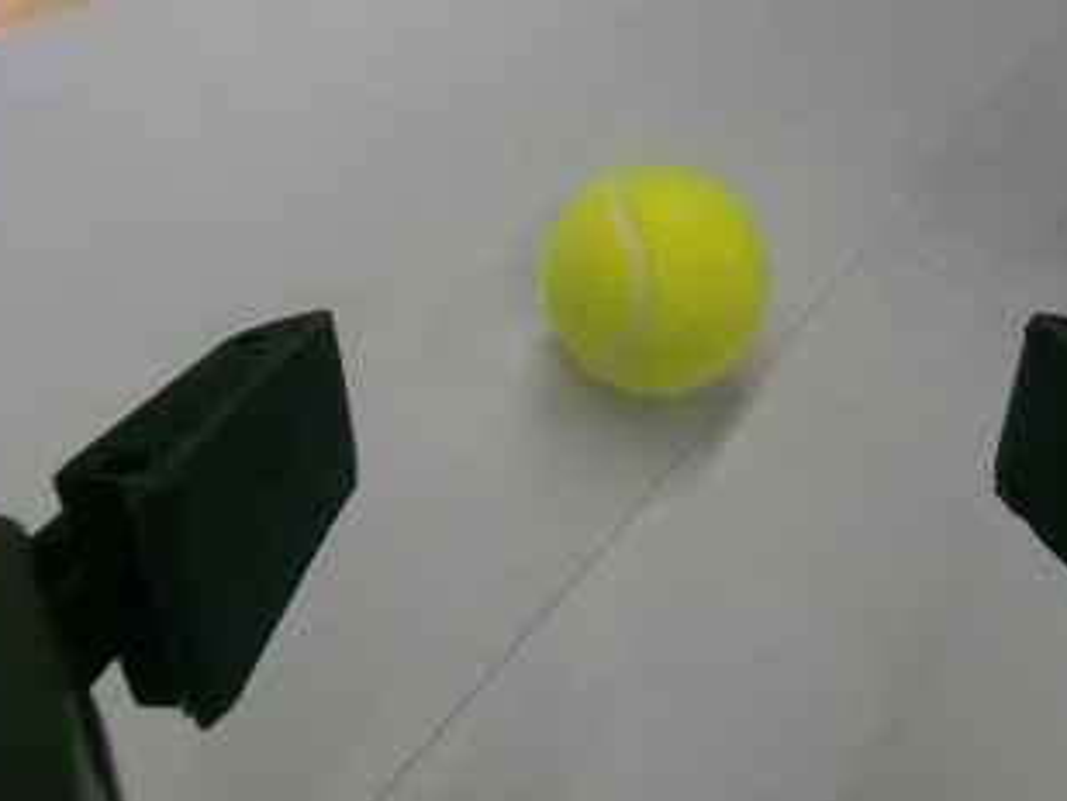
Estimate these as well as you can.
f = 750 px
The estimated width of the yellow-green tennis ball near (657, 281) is 6.2 centimeters.
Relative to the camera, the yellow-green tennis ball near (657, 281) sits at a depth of 19.2 centimeters.
